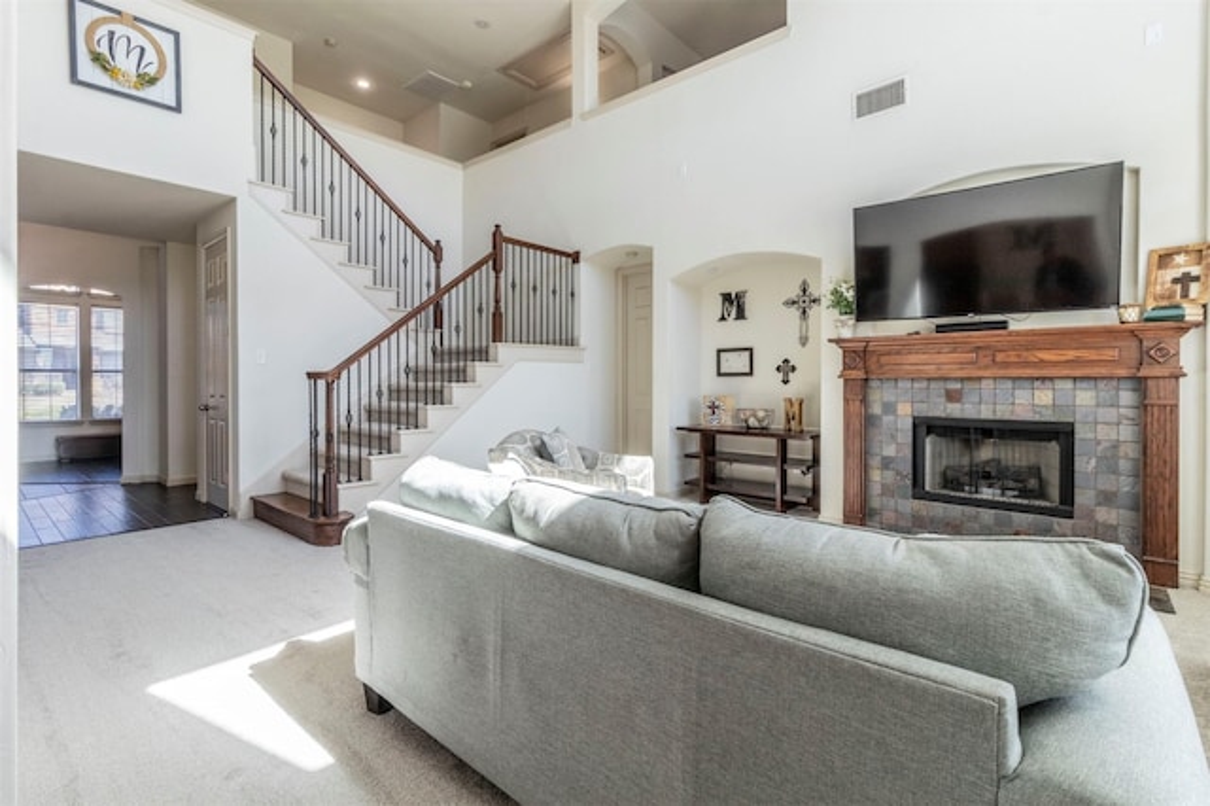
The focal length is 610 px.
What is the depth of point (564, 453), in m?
4.371
